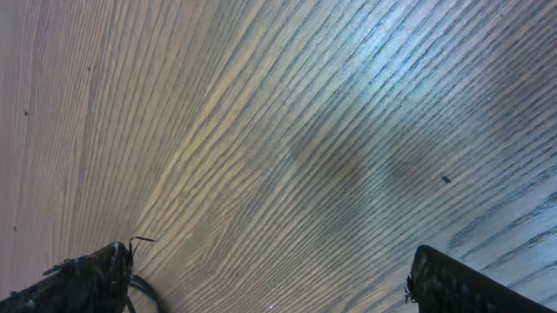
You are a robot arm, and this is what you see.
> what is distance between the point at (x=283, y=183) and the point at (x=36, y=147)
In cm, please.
36.8 cm
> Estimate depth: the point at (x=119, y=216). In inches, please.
11.8 in
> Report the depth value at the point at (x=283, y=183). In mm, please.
186 mm
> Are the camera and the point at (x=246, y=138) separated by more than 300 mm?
no
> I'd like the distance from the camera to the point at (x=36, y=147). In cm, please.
36.7 cm
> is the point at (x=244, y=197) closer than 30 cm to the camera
yes
